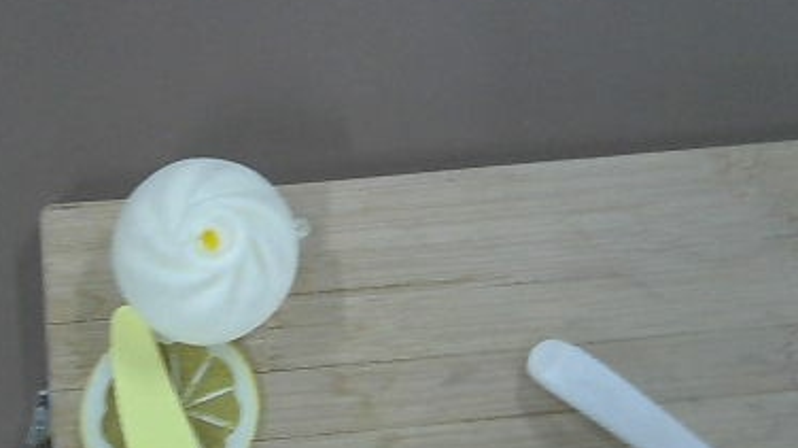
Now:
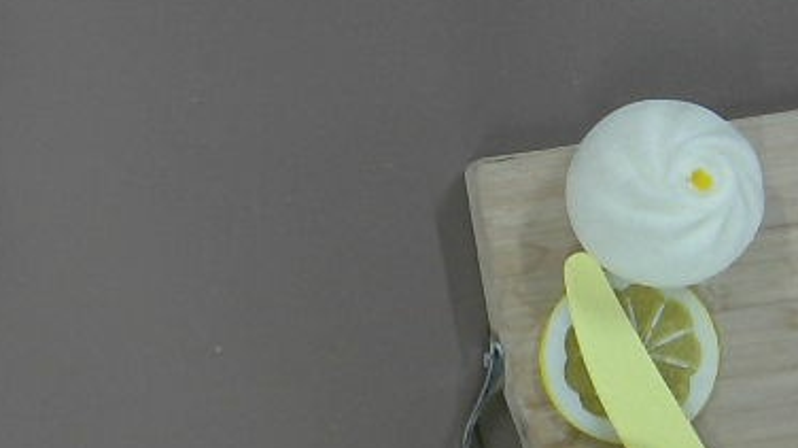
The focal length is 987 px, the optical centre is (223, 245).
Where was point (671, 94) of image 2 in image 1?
[255, 156]
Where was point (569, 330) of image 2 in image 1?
[110, 382]
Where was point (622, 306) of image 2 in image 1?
[165, 362]
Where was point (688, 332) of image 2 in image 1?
[229, 391]
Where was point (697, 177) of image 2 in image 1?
[207, 236]
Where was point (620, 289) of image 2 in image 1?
[166, 344]
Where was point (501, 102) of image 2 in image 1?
[86, 150]
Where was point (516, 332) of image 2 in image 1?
[63, 381]
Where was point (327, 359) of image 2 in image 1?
out of view
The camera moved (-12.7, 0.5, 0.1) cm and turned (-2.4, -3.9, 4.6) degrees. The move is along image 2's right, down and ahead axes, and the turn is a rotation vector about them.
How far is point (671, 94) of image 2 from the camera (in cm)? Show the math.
Match in image 1: (255, 156)
Lens distortion: small
Corrected for the turn = (255, 156) rotated by (2.4, 3.9, -4.6) degrees = (314, 109)
Parallax in x = 314 - 671 = -357 px
Pixels from centre = 314 - 223 = 91 px
Depth = (focal length * move right - pixels from centre * move ahead) / parallax = (987 * (-12.7) - 91 * 0.1) / (-357) = (-12534.9 - 9.1) / (-357) = -12544 / (-357) = 35.1 cm
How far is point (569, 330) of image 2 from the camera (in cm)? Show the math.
Match in image 1: (110, 382)
Lens distortion: small
Corrected for the turn = (110, 382) rotated by (2.4, 3.9, -4.6) degrees = (188, 345)
Parallax in x = 188 - 569 = -381 px
Pixels from centre = 188 - 223 = -35 px
Depth = (focal length * move right - pixels from centre * move ahead) / parallax = (987 * (-12.7) - (-35) * 0.1) / (-381) = (-12534.9 - (-3.5)) / (-381) = -12531.4 / (-381) = 32.9 cm
